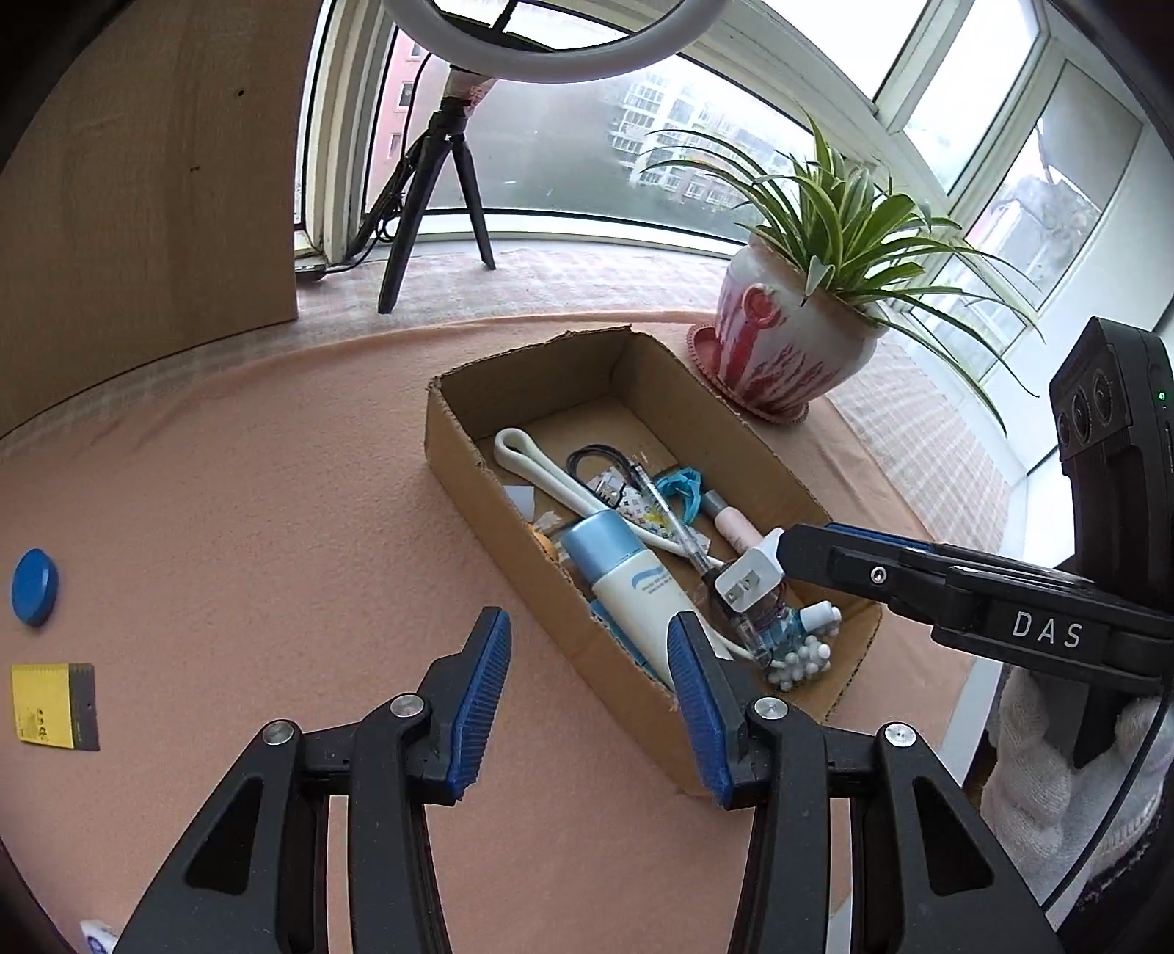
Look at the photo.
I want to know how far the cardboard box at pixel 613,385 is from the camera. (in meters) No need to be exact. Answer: Around 0.34 m
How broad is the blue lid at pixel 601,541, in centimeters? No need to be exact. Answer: Around 3 cm
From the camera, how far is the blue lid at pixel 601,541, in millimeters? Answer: Around 224 mm
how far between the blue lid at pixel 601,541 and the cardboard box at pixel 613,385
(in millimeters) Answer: Around 163 mm
